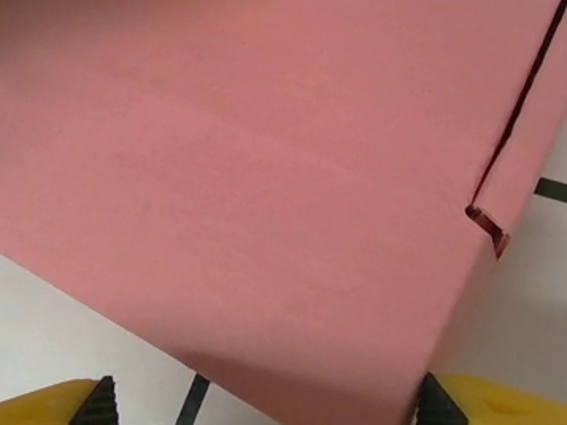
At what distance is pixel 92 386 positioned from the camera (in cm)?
8.5

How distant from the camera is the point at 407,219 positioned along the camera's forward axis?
9.5cm

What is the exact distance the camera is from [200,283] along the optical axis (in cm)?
10.4

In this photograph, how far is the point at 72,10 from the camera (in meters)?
0.123

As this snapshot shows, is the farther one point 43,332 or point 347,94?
point 43,332

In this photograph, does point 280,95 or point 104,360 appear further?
point 104,360

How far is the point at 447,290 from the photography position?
9.1cm

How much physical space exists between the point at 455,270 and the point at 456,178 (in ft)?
0.044

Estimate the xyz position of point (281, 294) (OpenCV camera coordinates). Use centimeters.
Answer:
(0.0, 1.3, 9.9)

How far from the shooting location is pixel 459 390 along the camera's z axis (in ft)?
0.277

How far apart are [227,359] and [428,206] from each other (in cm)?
3.9

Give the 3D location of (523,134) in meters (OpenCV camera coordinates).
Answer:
(0.035, -0.012, 0.093)

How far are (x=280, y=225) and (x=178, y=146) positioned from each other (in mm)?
24

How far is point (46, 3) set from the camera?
0.127 meters

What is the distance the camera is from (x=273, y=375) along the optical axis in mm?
97

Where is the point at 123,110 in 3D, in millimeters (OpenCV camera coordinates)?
(-30, -19, 114)

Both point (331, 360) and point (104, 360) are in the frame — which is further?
point (104, 360)

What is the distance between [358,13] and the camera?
0.340ft

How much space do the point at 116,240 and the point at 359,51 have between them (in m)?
0.053

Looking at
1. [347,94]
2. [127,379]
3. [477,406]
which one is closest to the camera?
[477,406]

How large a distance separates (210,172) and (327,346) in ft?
0.115

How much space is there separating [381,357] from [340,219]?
0.070 ft

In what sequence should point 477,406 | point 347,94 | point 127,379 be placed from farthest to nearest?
point 127,379 > point 347,94 > point 477,406
